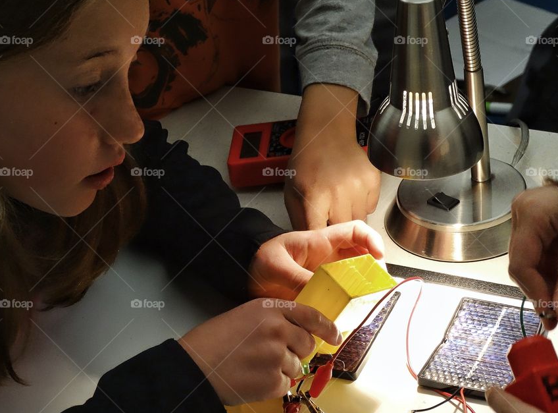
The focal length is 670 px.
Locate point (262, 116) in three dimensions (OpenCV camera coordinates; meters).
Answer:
(-0.03, -0.18, 1.37)

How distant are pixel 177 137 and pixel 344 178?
410mm

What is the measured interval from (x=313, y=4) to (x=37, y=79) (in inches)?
27.0

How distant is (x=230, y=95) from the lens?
4.73ft

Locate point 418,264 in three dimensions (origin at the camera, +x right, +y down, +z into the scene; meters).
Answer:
(0.21, 0.09, 1.02)

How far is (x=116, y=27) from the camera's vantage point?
0.82 metres

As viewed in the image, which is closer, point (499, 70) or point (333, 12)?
point (333, 12)

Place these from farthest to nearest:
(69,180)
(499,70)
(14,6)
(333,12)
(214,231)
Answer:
(499,70), (333,12), (214,231), (69,180), (14,6)

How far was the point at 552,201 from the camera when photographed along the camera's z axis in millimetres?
864

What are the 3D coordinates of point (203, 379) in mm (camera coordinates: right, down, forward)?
(-92, 211, 808)

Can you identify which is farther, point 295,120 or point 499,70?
point 499,70

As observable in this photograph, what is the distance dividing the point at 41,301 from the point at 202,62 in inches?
25.0

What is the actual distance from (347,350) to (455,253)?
26 cm

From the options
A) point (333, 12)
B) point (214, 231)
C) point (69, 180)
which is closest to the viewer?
point (69, 180)

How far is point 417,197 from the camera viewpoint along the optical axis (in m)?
1.09

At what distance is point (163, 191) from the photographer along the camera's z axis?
3.91 ft

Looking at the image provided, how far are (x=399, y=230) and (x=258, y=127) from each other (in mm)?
381

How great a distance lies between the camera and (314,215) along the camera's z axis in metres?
1.07

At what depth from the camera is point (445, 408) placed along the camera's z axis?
0.80 metres

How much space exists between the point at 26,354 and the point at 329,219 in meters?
0.50

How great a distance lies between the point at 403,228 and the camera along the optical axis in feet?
3.50

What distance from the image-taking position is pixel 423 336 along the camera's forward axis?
0.90 meters

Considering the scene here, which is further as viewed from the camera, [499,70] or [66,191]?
[499,70]
